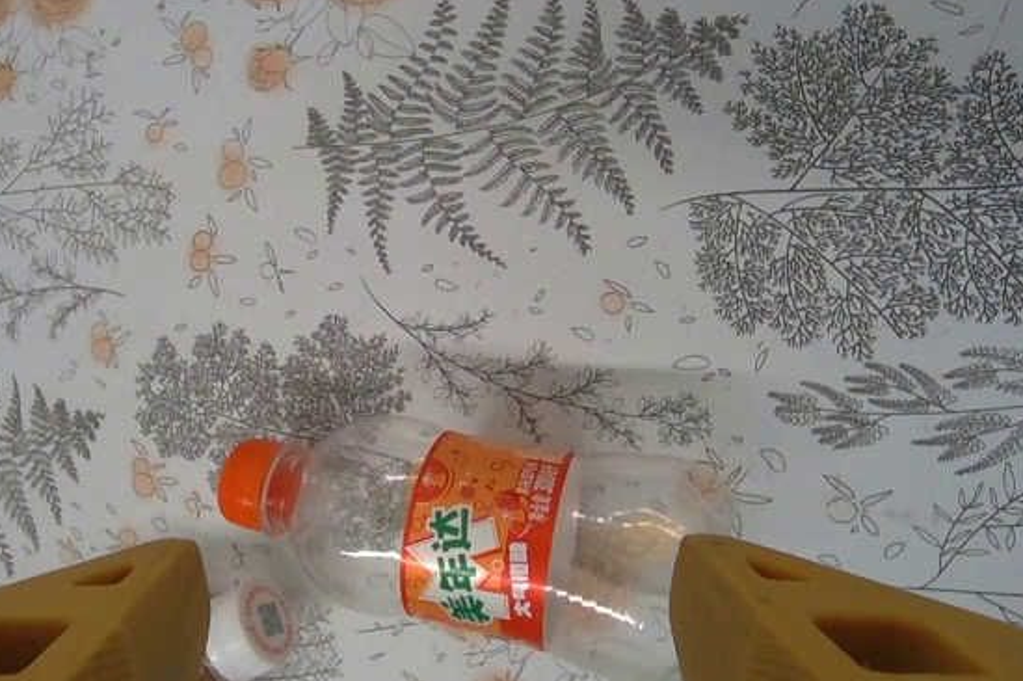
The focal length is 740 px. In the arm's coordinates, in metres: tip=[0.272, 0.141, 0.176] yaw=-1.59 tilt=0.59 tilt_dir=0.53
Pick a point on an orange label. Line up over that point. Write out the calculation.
Orange label: pixel (484, 499)
Going straight down, the gripper lands at: (599, 424)
Gap right in the picture ≈ -0.025 m
Gap up in the picture ≈ -0.014 m
Picture right, in the arm's axes = (cos(yaw), sin(yaw)) = (cos(-1.59), sin(-1.59)) = (-0.019, -1.000)
Picture up, in the arm's axes = (-sin(yaw), cos(yaw)) = (1.000, -0.019)
Move = gap right × picture right + gap up × picture up = -0.025 × (-0.019, -1.000) + (-0.014) × (1.000, -0.019) = (-0.014, 0.025) m
Target = tip + move = (0.272, 0.141) + (-0.014, 0.025) = (0.258, 0.166) m
Length of the move = √((-0.014)² + 0.025²) = 0.029 m
Lined up already (within 0.02 m)? 0.029 ≥ 0.02, so no
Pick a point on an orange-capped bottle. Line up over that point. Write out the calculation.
Orange-capped bottle: pixel (542, 549)
Going straight down, the gripper lands at: (599, 424)
Gap right in the picture ≈ -0.008 m
Gap up in the picture ≈ -0.026 m
Picture right, in the arm's axes = (cos(yaw), sin(yaw)) = (cos(-1.59), sin(-1.59)) = (-0.019, -1.000)
Picture up, in the arm's axes = (-sin(yaw), cos(yaw)) = (1.000, -0.019)
Move = gap right × picture right + gap up × picture up = -0.008 × (-0.019, -1.000) + (-0.026) × (1.000, -0.019) = (-0.026, 0.008) m
Target = tip + move = (0.272, 0.141) + (-0.026, 0.008) = (0.246, 0.149) m
Length of the move = √((-0.026)² + 0.008²) = 0.027 m
Lined up already (within 0.02 m)? 0.027 ≥ 0.02, so no
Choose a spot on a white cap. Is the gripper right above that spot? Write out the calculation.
White cap: pixel (250, 642)
Going straight down, the gripper lands at: (599, 424)
Gap right in the picture ≈ -0.109 m
Gap up in the picture ≈ -0.070 m
Picture right, in the arm's axes = (cos(yaw), sin(yaw)) = (cos(-1.59), sin(-1.59)) = (-0.019, -1.000)
Picture up, in the arm's axes = (-sin(yaw), cos(yaw)) = (1.000, -0.019)
Move = gap right × picture right + gap up × picture up = -0.109 × (-0.019, -1.000) + (-0.070) × (1.000, -0.019) = (-0.068, 0.110) m
Target = tip + move = (0.272, 0.141) + (-0.068, 0.110) = (0.204, 0.251) m
Length of the move = √((-0.068)² + 0.110²) = 0.129 m
Lined up (within 0.02 m)? 0.129 ≥ 0.02, so no
